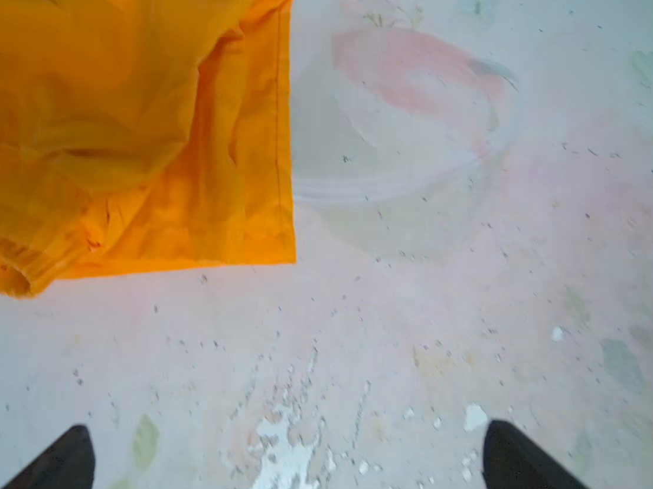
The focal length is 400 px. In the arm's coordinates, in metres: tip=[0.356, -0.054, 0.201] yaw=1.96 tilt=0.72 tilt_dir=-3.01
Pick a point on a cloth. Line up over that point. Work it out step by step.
Cloth: pixel (16, 115)
Where the gripper would land: (223, 351)
Gap right in the picture ≈ -0.132 m
Gap up in the picture ≈ 0.136 m
Picture right, in the arm's axes = (cos(yaw), sin(yaw)) = (cos(1.96), sin(1.96)) = (-0.379, 0.925)
Picture up, in the arm's axes = (-sin(yaw), cos(yaw)) = (-0.925, -0.379)
Move = gap right · picture right + gap up · picture up = -0.132 · (-0.379, 0.925) + 0.136 · (-0.925, -0.379) = (-0.076, -0.174) m
Target = tip + move = (0.356, -0.054) + (-0.076, -0.174) = (0.280, -0.228) m
Length of the move = √((-0.076)² + (-0.174)²) = 0.190 m
Lined up before the move (within 0.02 m)? 0.190 ≥ 0.02, so no
